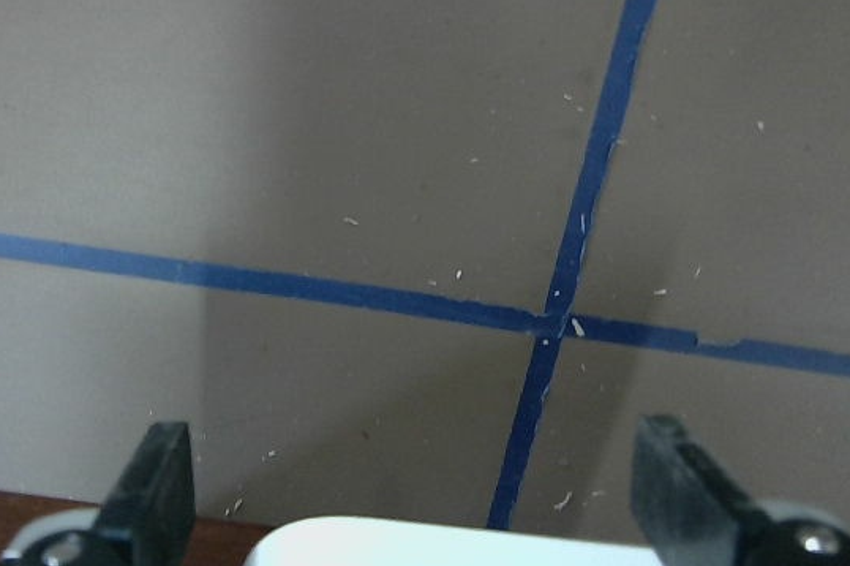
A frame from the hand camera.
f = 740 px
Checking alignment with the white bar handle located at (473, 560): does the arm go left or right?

right

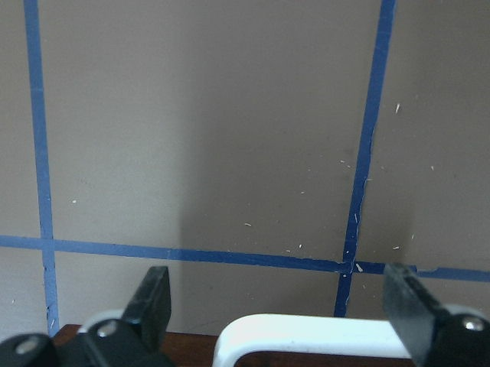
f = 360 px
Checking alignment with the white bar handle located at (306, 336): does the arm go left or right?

right

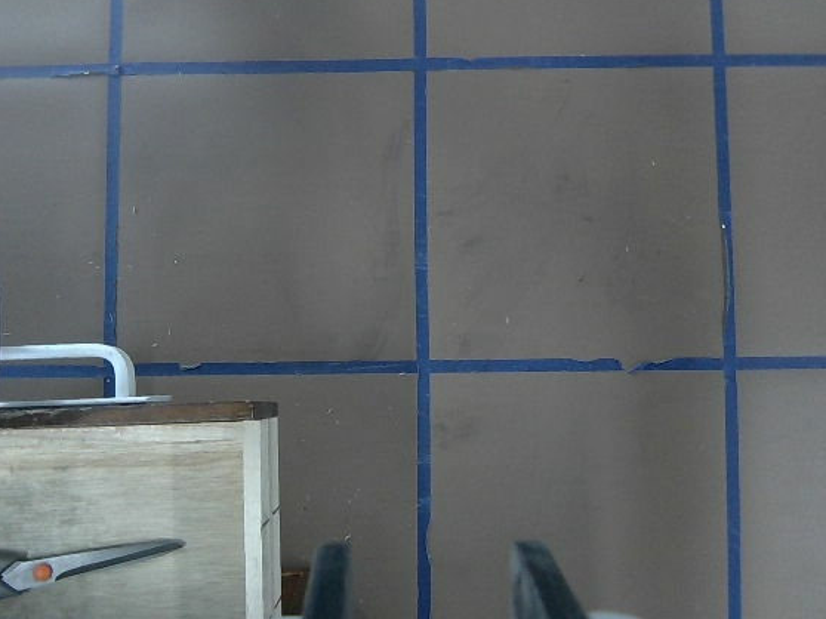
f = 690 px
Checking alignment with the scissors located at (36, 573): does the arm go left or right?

left

